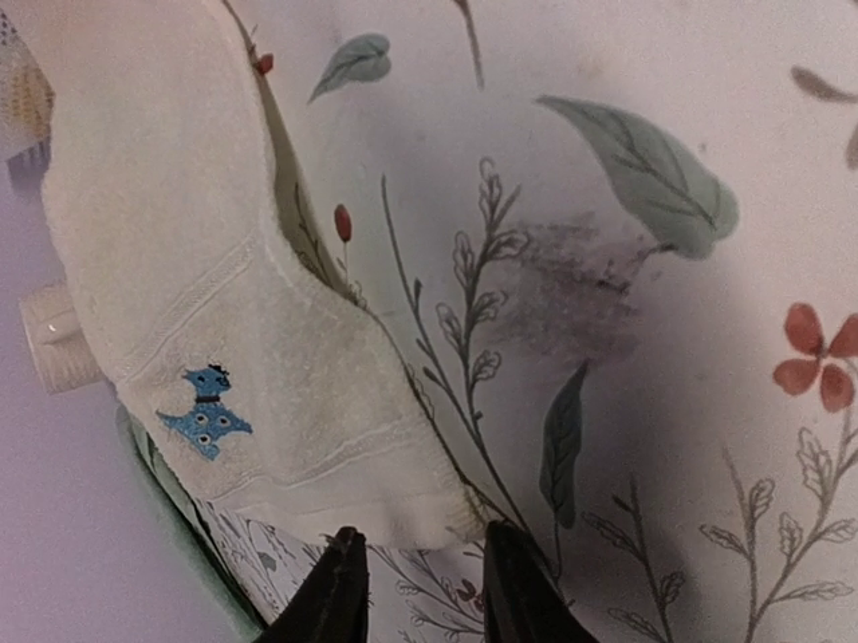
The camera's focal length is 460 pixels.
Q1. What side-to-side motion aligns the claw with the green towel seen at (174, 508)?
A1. Left 0.239 meters.

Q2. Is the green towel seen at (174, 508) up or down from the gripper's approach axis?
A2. Down.

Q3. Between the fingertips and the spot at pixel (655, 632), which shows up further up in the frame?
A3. The fingertips.

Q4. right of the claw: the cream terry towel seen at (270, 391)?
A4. No.

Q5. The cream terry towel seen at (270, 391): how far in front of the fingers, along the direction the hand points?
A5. Approx. 0.032 meters.

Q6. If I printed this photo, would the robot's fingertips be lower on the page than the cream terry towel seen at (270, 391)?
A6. Yes.

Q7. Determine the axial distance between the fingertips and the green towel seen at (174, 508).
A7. Approx. 0.187 meters.

